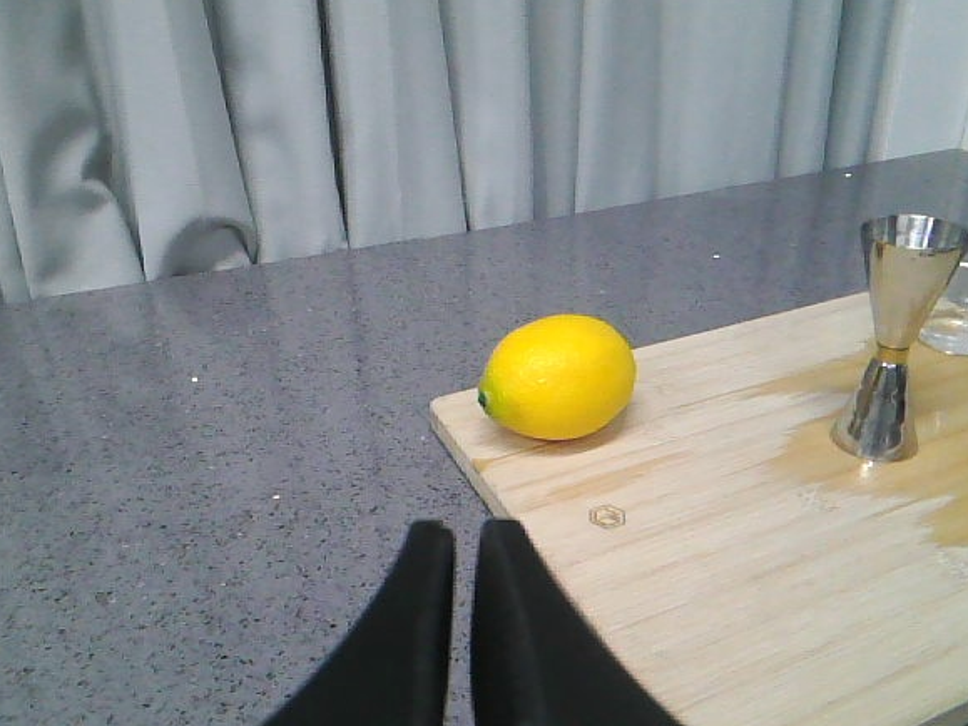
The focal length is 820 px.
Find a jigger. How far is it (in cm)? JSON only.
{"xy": [913, 251], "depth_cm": 36.8}
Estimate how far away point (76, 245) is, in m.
0.695
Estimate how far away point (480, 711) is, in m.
0.105
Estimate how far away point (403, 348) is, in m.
0.587
